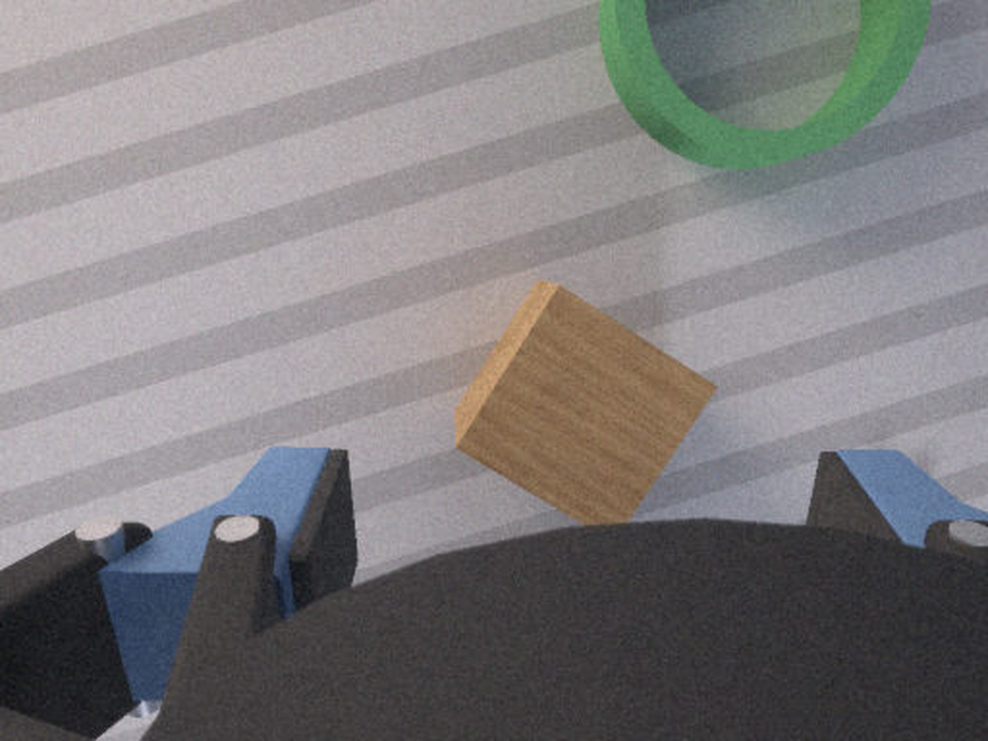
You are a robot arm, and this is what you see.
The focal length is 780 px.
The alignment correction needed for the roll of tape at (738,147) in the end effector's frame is 0.057 metres to the right and 0.026 metres up.
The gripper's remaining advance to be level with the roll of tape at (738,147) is 0.145 metres.
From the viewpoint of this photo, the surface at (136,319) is 0.249 metres away.
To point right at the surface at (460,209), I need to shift 0.026 metres to the left and 0.005 metres up.
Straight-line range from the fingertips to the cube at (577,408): 0.101 metres.
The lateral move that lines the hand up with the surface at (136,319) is 0.129 metres to the left.
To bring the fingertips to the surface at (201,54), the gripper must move 0.105 metres to the left, 0.050 metres up and 0.165 metres forward.
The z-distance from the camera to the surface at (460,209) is 0.250 metres.
